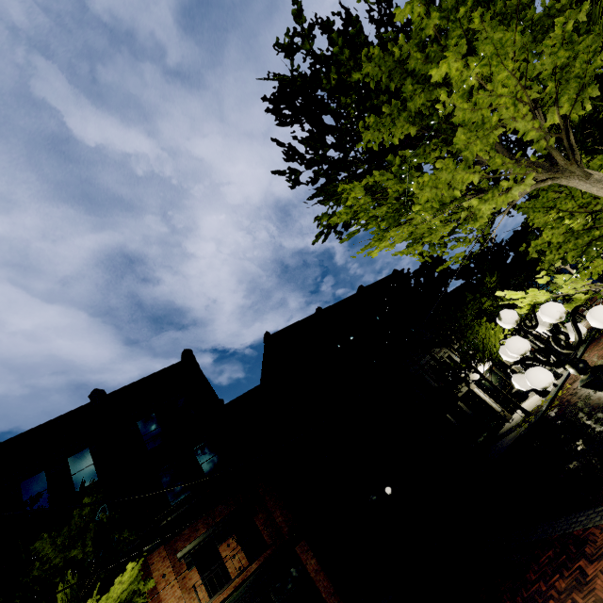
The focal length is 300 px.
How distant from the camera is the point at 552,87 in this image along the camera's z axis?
12.3 ft

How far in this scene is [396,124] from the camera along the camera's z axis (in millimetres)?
4699

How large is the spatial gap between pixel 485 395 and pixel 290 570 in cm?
1656

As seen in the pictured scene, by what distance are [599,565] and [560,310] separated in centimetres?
574

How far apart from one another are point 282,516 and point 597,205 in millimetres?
15927

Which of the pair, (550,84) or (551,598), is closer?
(550,84)

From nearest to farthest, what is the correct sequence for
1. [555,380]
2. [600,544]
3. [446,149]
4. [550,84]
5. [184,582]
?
1. [550,84]
2. [446,149]
3. [600,544]
4. [184,582]
5. [555,380]

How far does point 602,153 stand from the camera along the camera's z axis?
29.0ft

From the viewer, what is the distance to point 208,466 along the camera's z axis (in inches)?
609

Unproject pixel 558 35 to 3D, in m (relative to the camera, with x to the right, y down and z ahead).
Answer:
(3.03, -3.14, 3.56)

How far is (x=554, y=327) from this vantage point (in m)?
3.90

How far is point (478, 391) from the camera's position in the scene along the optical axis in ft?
70.4

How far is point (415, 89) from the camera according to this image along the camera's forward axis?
14.5 ft

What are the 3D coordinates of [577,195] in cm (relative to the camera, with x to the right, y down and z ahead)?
(456, -176, 499)

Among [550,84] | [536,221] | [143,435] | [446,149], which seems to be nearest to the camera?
[550,84]

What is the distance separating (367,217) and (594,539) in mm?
7914

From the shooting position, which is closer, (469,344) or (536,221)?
(536,221)

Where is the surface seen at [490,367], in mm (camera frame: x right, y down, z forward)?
(11484, 4038, 18328)

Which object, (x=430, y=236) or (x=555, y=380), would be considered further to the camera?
(x=555, y=380)

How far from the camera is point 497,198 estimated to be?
14.0 feet

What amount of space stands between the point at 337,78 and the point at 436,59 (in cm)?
173

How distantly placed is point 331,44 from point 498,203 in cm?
393

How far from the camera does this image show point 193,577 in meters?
12.4
